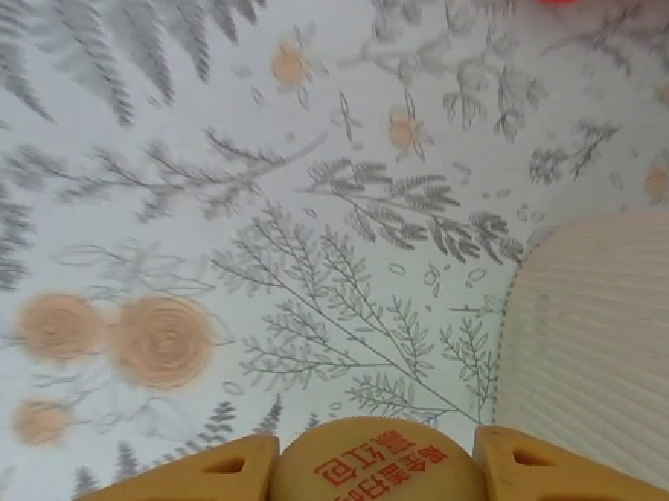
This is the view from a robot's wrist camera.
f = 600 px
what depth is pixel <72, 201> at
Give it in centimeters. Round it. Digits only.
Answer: 25
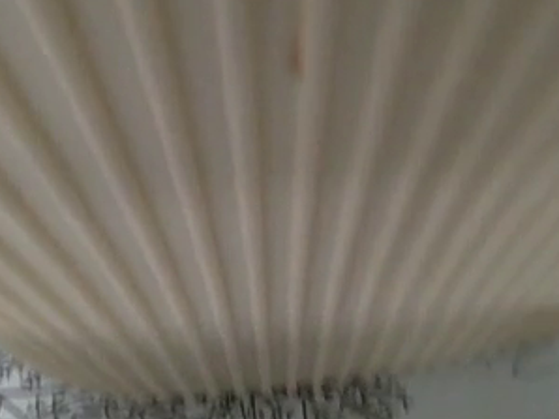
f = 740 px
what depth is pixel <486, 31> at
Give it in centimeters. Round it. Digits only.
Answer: 6
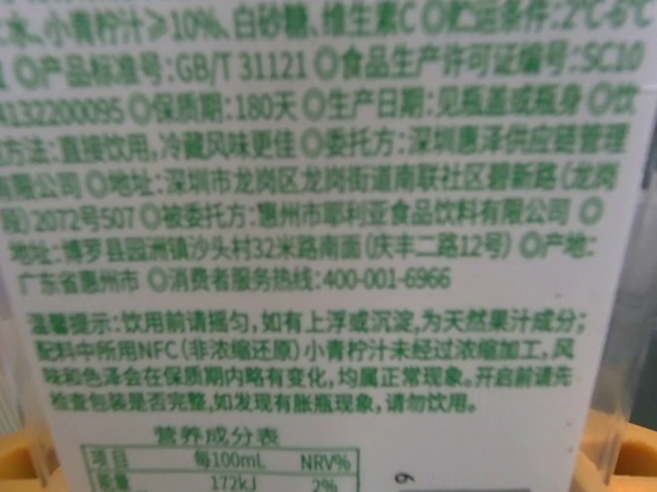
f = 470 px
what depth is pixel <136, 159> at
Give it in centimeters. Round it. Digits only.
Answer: 4
